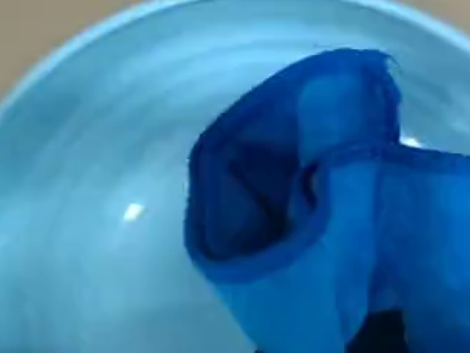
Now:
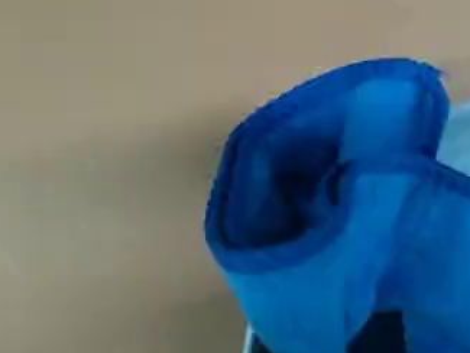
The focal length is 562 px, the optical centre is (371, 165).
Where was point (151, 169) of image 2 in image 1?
out of view
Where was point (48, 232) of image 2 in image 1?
out of view
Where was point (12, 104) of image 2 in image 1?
out of view
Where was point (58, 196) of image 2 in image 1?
out of view
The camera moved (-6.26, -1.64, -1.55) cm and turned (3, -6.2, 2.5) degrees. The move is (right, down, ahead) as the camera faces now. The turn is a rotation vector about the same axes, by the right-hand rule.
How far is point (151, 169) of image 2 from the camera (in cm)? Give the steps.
Match in image 1: out of view, so can't triangulate
Depth ≈ 20.4 cm
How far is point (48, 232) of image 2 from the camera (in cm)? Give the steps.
Match in image 1: out of view, so can't triangulate
Depth ≈ 20.8 cm
